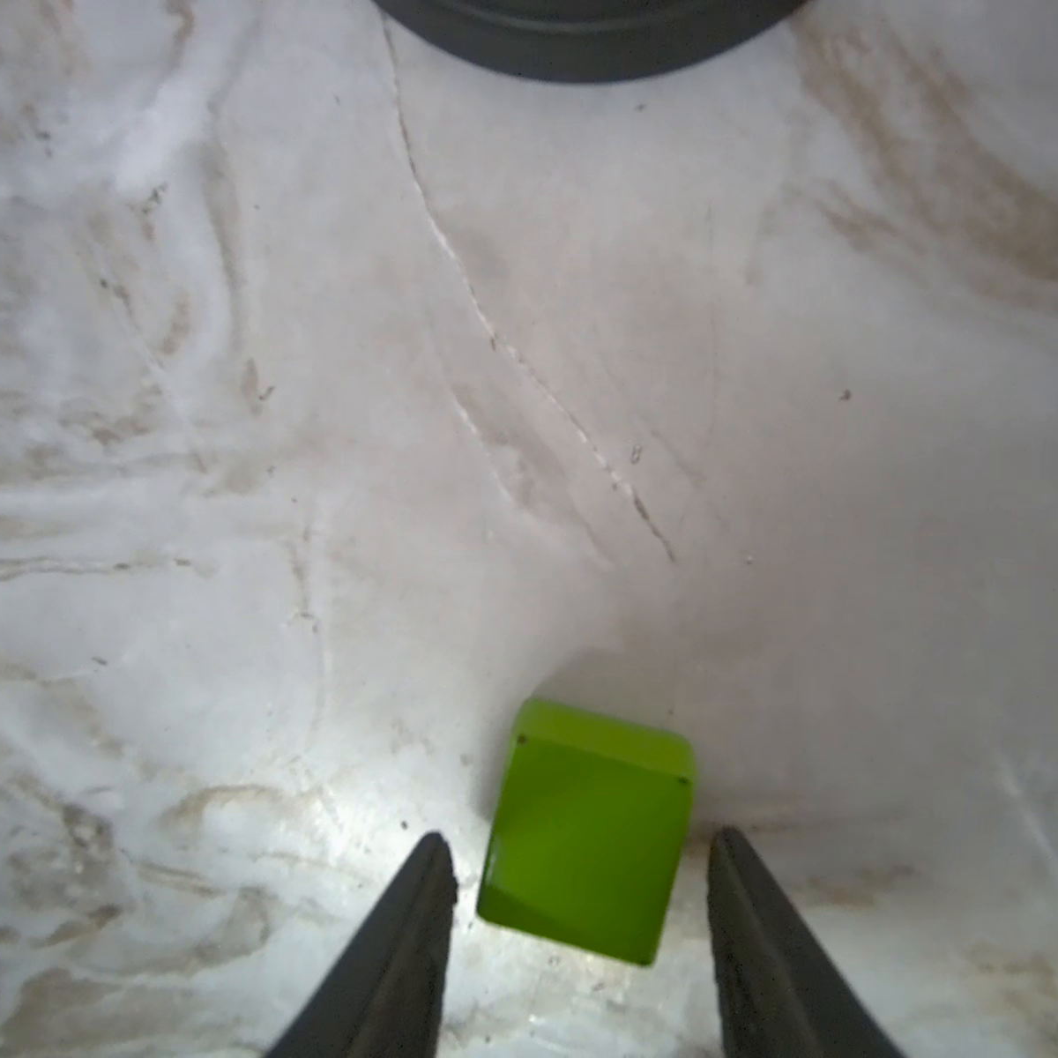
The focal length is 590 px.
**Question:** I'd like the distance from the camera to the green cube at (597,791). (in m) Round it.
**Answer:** 0.09

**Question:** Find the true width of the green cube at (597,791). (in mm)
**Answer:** 29

